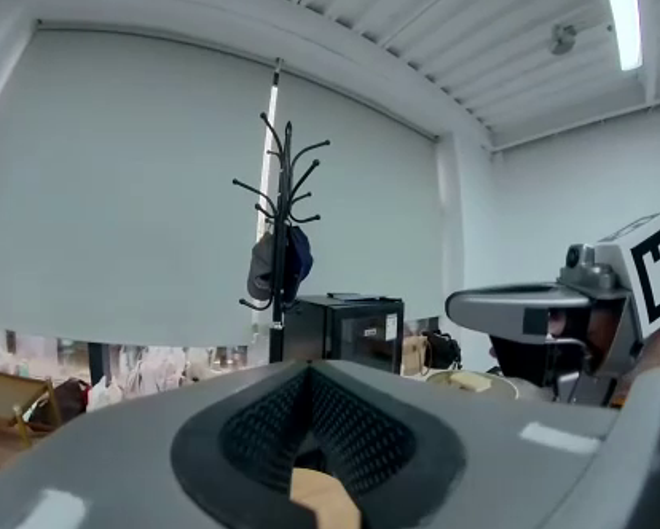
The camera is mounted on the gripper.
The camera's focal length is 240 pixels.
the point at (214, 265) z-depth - 118 centimeters
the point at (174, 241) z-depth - 106 centimeters
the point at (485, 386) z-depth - 135 centimeters
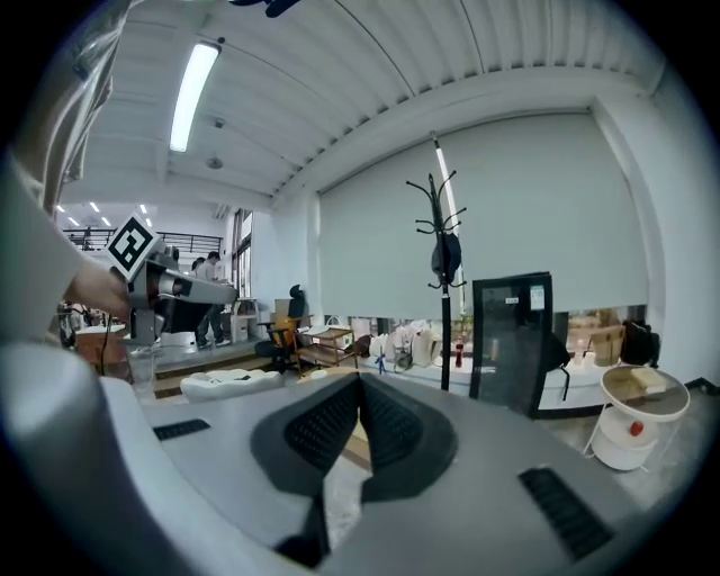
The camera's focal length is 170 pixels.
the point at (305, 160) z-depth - 201 centimeters
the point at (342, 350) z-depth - 173 centimeters
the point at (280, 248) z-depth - 266 centimeters
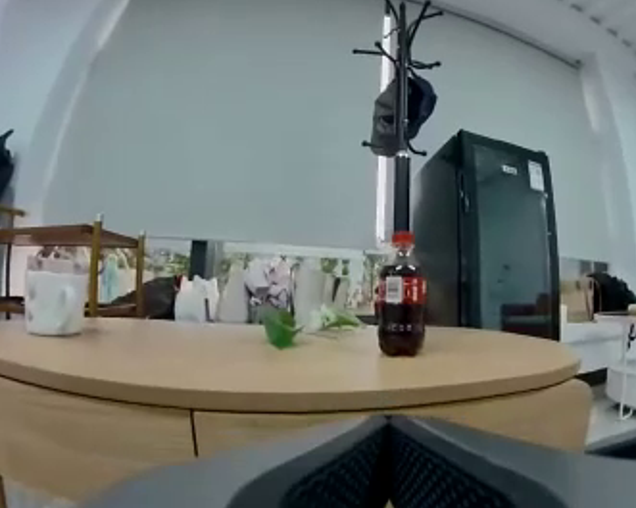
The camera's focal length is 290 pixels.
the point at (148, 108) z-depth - 142 centimeters
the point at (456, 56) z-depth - 157 centimeters
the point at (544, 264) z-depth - 75 centimeters
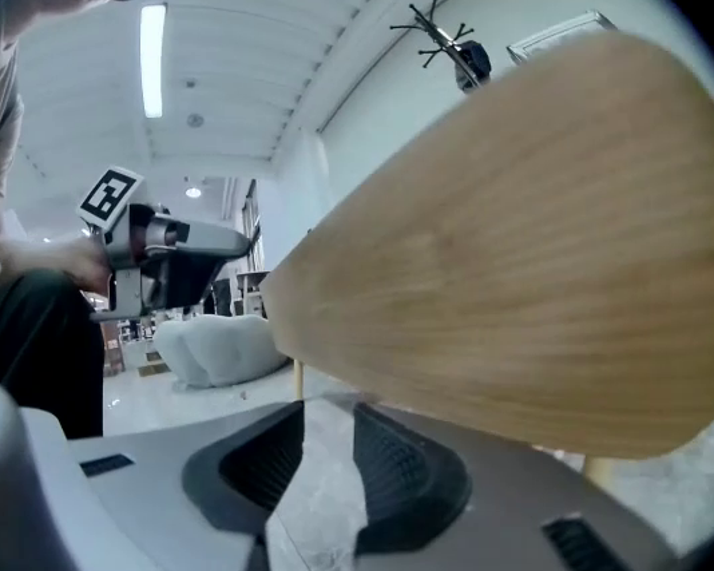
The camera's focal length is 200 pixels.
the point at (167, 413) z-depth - 60 centimeters
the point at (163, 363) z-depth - 133 centimeters
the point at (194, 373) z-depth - 88 centimeters
